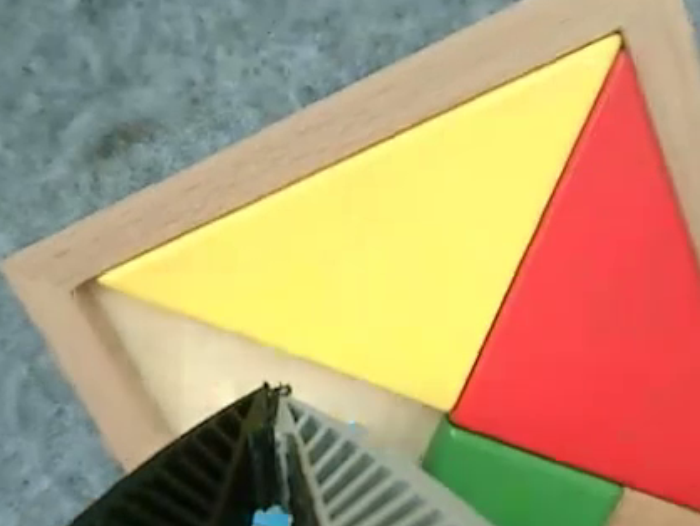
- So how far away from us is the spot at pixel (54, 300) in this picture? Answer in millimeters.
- Depth: 135 mm.
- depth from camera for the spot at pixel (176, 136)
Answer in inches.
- Somewhere near 5.3 in.
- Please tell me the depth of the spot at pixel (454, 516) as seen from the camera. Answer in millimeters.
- About 92 mm.
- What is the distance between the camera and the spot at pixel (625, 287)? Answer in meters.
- Somewhere near 0.132 m.
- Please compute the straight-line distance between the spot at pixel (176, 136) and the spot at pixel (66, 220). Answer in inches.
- Approximately 1.1 in.
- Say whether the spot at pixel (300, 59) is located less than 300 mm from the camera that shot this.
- Yes.
